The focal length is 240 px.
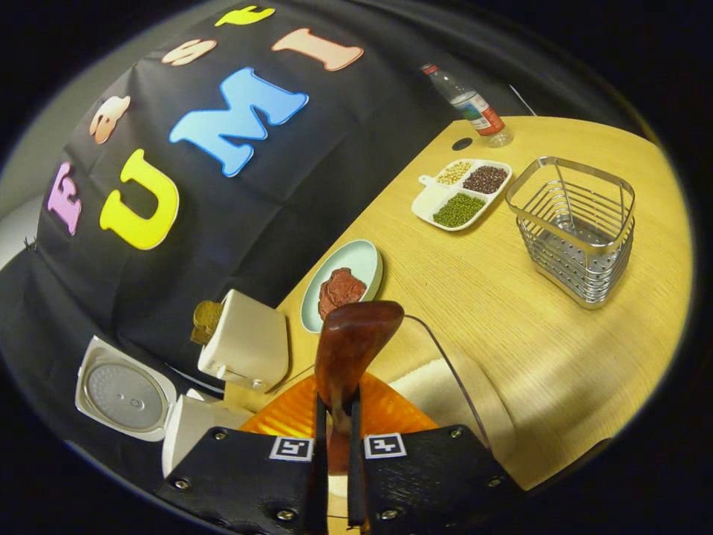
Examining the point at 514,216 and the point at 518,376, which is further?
the point at 514,216

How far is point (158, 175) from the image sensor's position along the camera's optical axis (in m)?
0.47

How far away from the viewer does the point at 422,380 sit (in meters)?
0.22

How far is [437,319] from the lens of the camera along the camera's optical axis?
26.6 cm

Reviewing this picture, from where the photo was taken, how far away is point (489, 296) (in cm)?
23.0

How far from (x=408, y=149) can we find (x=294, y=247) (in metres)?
0.47

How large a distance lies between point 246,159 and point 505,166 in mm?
606

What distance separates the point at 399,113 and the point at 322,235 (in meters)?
0.49

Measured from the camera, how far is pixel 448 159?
45.0cm

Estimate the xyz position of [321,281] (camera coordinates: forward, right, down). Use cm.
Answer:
(51.2, -7.4, 3.4)

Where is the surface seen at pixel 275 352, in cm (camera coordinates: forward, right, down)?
(40.0, -14.9, 18.0)

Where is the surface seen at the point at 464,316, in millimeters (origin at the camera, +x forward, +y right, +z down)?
(241, 121, 60)

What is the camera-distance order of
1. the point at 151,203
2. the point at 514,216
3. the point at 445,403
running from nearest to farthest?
the point at 445,403 < the point at 514,216 < the point at 151,203

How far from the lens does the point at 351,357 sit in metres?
0.08

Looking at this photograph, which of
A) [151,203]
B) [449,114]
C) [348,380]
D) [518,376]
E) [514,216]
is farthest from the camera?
[449,114]

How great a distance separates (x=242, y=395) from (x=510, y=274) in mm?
660

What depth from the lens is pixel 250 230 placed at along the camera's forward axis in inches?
24.88

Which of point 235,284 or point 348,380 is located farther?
point 235,284

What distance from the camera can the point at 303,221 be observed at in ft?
2.15

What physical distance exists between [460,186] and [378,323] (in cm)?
37.2

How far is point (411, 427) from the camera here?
7.7cm

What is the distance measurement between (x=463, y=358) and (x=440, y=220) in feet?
0.77

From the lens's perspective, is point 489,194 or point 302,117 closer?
point 489,194
